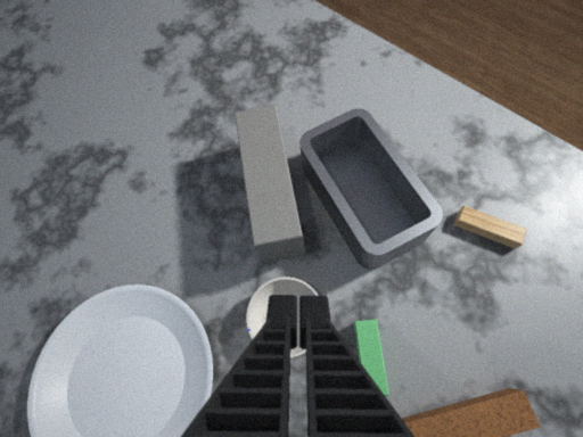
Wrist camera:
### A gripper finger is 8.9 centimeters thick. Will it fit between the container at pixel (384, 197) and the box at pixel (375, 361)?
no

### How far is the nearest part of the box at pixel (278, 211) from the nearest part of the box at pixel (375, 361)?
6.7 centimeters

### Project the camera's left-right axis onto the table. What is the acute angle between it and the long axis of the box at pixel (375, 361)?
85 degrees

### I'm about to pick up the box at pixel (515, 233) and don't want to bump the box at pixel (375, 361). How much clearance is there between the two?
10.6 centimeters

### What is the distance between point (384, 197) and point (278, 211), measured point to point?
10.1 centimeters

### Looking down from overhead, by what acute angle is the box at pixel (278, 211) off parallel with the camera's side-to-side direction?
80 degrees

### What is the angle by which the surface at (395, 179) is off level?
90 degrees

